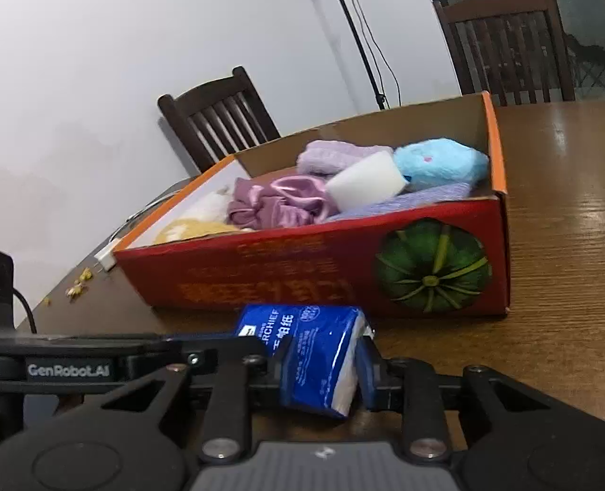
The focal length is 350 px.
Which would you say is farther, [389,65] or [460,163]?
[389,65]

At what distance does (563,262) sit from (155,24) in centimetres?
114.1

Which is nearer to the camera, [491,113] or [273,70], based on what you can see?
[491,113]

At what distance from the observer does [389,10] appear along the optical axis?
1.454 meters

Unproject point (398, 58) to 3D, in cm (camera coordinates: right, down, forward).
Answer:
(48.3, -98.0, 160.0)

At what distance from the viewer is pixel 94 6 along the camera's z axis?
0.673 meters

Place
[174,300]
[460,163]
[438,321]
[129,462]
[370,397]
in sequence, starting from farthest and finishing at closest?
[174,300] > [460,163] > [438,321] > [370,397] > [129,462]

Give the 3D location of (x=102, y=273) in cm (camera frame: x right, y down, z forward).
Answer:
(-33.8, 4.4, 52.5)

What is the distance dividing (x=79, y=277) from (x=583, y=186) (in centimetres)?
71.6

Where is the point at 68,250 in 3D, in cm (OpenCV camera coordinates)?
(-53.4, 0.4, 67.3)

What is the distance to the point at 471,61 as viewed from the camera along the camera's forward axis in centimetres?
99.4

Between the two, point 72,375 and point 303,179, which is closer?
point 72,375

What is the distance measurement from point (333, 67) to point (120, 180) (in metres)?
1.360

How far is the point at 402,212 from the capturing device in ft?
0.496

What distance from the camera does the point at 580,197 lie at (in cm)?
20.7

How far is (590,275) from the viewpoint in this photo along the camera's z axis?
151 mm

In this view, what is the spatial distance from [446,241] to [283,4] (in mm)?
1697

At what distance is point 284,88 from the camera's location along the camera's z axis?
1.378 metres

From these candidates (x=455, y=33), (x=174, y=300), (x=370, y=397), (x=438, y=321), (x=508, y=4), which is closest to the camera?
(x=370, y=397)

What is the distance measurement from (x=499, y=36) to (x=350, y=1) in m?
0.918

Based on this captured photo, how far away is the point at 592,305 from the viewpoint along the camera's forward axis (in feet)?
0.444

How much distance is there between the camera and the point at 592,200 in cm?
19.7

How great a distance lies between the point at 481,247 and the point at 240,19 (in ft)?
4.556
